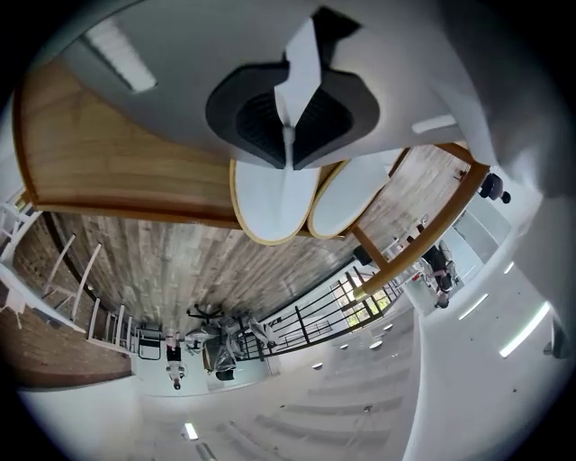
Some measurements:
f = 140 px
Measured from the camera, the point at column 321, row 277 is 2.31m away.
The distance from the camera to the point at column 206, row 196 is 0.15m.
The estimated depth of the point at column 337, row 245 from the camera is 1.67m.
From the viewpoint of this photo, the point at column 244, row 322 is 2.30m away.
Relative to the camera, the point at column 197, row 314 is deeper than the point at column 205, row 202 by 1.88m.
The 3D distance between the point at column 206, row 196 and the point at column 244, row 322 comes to 2.86m.
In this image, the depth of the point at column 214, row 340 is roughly 1.69m.
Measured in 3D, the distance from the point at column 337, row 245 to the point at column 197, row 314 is 2.69m.
